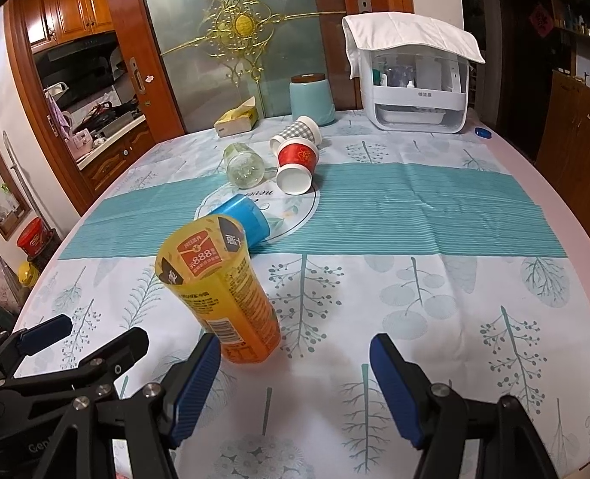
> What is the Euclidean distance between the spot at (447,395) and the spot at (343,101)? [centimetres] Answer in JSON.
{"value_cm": 84.6}
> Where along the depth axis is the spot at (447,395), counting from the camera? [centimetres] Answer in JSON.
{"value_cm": 6.5}
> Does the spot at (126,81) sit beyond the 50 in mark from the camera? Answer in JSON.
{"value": true}
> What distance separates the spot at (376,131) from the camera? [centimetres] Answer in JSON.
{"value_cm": 56.7}
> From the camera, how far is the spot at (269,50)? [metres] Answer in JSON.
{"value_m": 0.646}
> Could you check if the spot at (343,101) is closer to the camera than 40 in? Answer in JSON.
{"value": true}
